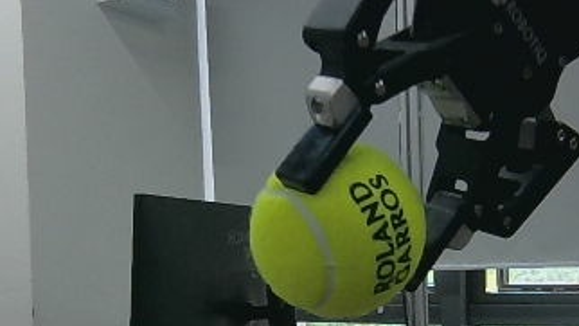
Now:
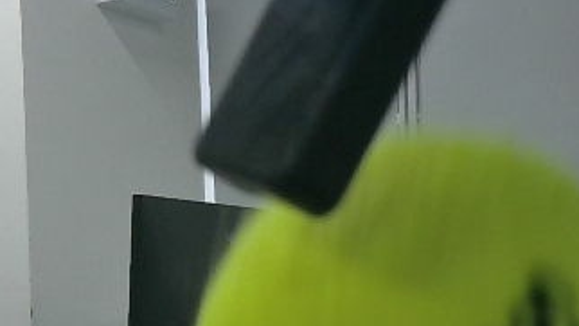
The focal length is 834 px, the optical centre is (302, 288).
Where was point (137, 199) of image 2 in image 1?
[139, 198]
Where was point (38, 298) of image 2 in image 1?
[39, 297]
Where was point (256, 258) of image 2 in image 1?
moved
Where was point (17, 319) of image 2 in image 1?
[18, 319]
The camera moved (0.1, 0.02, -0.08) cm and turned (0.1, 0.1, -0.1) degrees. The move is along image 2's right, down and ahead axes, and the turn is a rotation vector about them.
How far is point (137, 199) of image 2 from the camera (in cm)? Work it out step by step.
In image 1: (139, 198)
Lens distortion: small
Without the rotation = (139, 198) rotated by (-0.1, -0.1, 0.1) degrees = (138, 199)
Disparity in x = 138 - 137 = 1 px, too small to triangulate
Depth ≈ 96.7 cm
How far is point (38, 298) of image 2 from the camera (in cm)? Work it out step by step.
In image 1: (39, 297)
Lens distortion: small
Without the rotation = (39, 297) rotated by (-0.1, -0.1, 0.1) degrees = (37, 298)
Disparity in x = 37 - 38 = -1 px, too small to triangulate
Depth ≈ 229.0 cm
